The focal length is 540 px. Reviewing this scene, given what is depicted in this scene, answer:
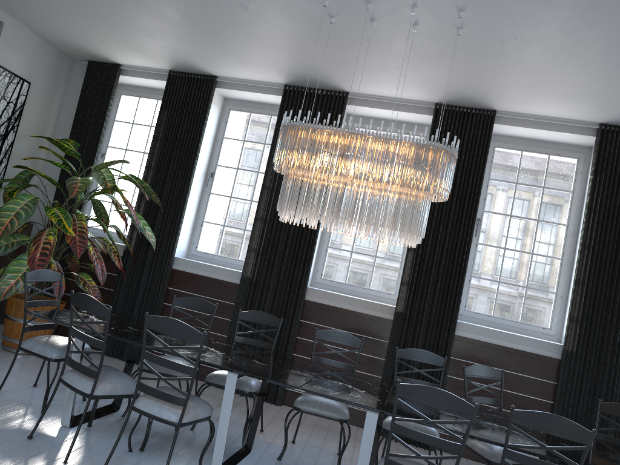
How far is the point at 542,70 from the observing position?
4.23 m

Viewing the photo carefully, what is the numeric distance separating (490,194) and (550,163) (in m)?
0.67

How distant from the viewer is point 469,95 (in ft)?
16.6

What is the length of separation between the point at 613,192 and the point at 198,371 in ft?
13.2

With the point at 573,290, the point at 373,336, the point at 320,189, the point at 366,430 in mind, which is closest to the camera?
the point at 366,430

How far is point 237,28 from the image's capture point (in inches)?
185

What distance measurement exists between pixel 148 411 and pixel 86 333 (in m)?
0.86

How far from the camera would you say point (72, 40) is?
5.97 meters

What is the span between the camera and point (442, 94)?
5.17 m

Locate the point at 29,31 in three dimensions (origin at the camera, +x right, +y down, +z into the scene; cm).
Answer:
(-310, -198, 592)

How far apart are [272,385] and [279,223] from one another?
1.65 meters

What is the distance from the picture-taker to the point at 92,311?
3249 millimetres

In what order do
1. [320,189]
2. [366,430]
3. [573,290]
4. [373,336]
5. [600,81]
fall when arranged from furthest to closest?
[373,336], [573,290], [600,81], [320,189], [366,430]

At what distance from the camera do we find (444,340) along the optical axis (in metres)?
5.07

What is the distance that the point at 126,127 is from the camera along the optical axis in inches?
268

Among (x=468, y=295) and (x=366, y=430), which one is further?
(x=468, y=295)

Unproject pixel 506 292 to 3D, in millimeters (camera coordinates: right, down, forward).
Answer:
(1985, 826, 5421)

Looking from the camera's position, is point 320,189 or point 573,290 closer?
point 320,189

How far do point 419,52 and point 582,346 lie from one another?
2.98 meters

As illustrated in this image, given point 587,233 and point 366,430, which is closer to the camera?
point 366,430

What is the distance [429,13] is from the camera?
3.75 m

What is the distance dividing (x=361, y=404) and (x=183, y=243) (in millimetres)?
3621

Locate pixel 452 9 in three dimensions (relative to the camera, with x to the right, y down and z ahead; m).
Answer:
(0.97, -1.36, 3.64)
